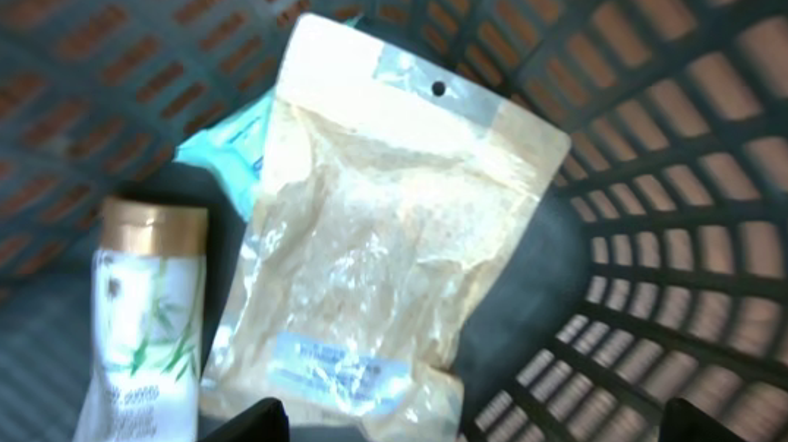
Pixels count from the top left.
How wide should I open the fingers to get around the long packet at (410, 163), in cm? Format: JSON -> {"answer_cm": 14.1}
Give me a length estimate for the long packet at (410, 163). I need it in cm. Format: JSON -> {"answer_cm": 21.5}
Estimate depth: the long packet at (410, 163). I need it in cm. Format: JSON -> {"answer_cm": 26.6}
